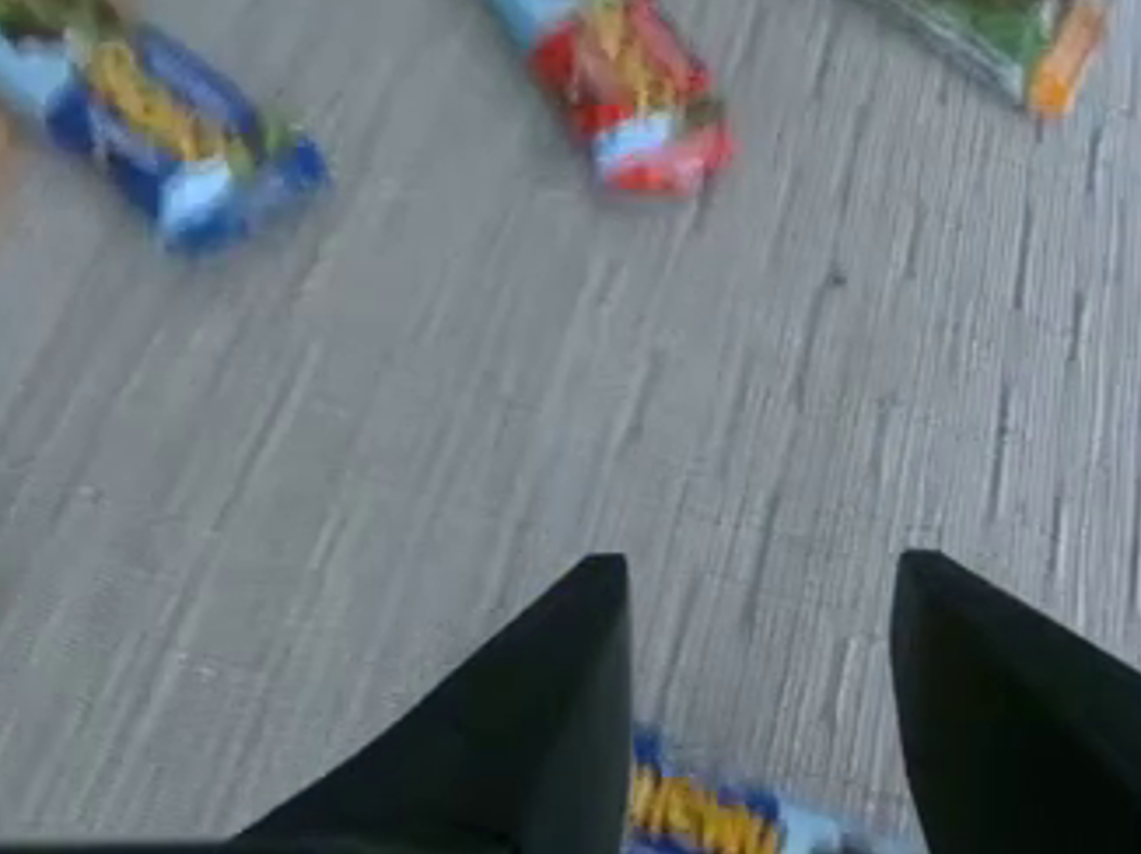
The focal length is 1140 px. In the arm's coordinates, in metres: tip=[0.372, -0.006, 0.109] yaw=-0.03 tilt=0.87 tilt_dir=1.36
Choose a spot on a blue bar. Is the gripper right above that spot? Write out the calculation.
Blue bar: pixel (722, 824)
Spot straight below the gripper: (578, 798)
Error right in the image: about 0.024 m
Error up in the image: about -0.006 m
Image right, in the arm's axes = (cos(yaw), sin(yaw)) = (cos(-0.03), sin(-0.03)) = (1.000, -0.030)
Image up, in the arm's axes = (-sin(yaw), cos(yaw)) = (0.030, 1.000)
Move = error right * image right + error up * image up = 0.024 * (1.000, -0.030) + (-0.006) * (0.030, 1.000) = (0.024, -0.007) m
New position = tip + move = (0.372, -0.006) + (0.024, -0.007) = (0.396, -0.013) m
Distance to move = sqrt(0.024^2 + (-0.007)^2) = 0.025 m
Lined up (within 0.02 m)? 0.025 >= 0.02, so no
